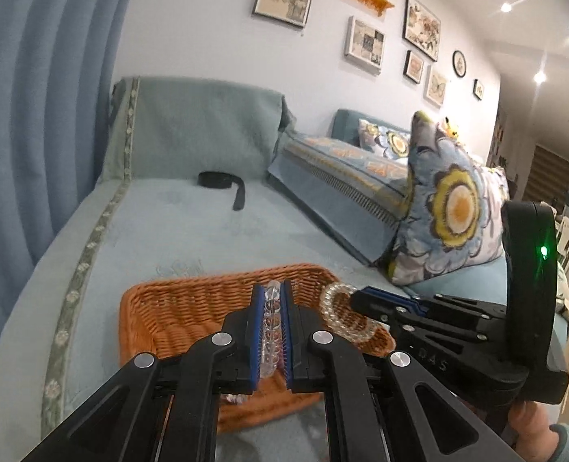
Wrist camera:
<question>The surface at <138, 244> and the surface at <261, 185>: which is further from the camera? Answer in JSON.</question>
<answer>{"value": "surface at <261, 185>"}</answer>
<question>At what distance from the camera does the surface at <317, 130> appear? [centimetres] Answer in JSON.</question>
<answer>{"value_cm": 137}</answer>
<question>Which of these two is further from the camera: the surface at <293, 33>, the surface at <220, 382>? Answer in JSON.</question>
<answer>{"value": "surface at <293, 33>"}</answer>
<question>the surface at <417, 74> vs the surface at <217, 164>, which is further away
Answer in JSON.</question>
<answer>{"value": "surface at <417, 74>"}</answer>
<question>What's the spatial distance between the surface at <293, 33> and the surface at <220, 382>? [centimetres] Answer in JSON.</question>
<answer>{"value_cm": 148}</answer>
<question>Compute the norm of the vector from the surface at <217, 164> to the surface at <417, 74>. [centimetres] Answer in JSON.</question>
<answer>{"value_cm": 164}</answer>
